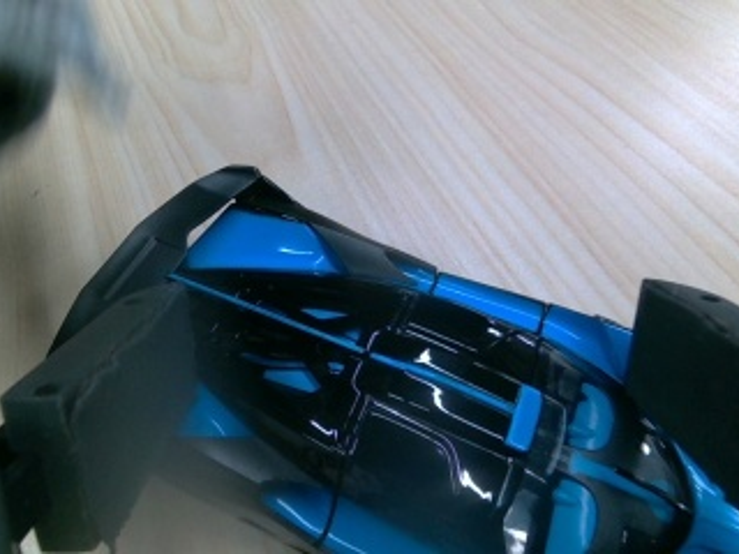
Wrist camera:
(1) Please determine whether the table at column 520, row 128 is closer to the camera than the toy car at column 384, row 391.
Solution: No
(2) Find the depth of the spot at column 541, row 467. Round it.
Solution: Approximately 8 cm
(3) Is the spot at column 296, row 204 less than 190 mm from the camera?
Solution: Yes
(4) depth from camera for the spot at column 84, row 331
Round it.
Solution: Approximately 7 cm
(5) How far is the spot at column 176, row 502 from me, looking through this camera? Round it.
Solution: Approximately 11 cm
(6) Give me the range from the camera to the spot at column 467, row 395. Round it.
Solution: Approximately 9 cm
